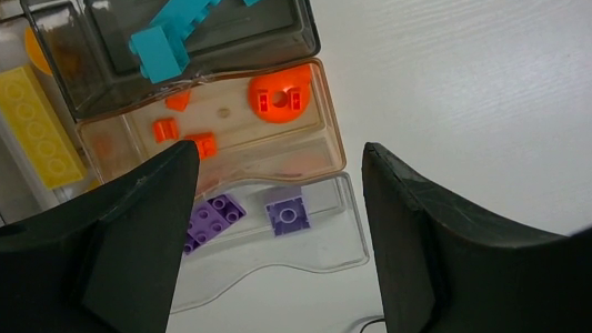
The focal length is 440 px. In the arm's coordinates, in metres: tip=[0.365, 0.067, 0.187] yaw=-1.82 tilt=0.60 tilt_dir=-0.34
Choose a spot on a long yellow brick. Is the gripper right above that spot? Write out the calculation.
Long yellow brick: pixel (17, 91)
Going straight down, the gripper lands at: (274, 73)
Offset right in the picture: about -0.188 m
Offset up in the picture: about -0.021 m
Picture right, in the arm's axes = (cos(yaw), sin(yaw)) = (cos(-1.82), sin(-1.82)) = (-0.247, -0.969)
Picture up, in the arm's axes = (-sin(yaw), cos(yaw)) = (0.969, -0.247)
Move = offset right * picture right + offset up * picture up = -0.188 * (-0.247, -0.969) + (-0.021) * (0.969, -0.247) = (0.026, 0.187) m
Target = tip + move = (0.365, 0.067) + (0.026, 0.187) = (0.391, 0.254) m
Length of the move = sqrt(0.026^2 + 0.187^2) = 0.189 m
Lined up (within 0.02 m)? 0.189 >= 0.02, so no
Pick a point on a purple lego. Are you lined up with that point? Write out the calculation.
Purple lego: pixel (286, 208)
Going straight down, the gripper lands at: (274, 73)
Offset right in the picture: about 0.007 m
Offset up in the picture: about -0.120 m
Picture right, in the arm's axes = (cos(yaw), sin(yaw)) = (cos(-1.82), sin(-1.82)) = (-0.247, -0.969)
Picture up, in the arm's axes = (-sin(yaw), cos(yaw)) = (0.969, -0.247)
Move = offset right * picture right + offset up * picture up = 0.007 * (-0.247, -0.969) + (-0.120) * (0.969, -0.247) = (-0.118, 0.023) m
Target = tip + move = (0.365, 0.067) + (-0.118, 0.023) = (0.247, 0.090) m
Length of the move = sqrt((-0.118)^2 + 0.023^2) = 0.120 m
Lined up (within 0.02 m)? 0.120 >= 0.02, so no
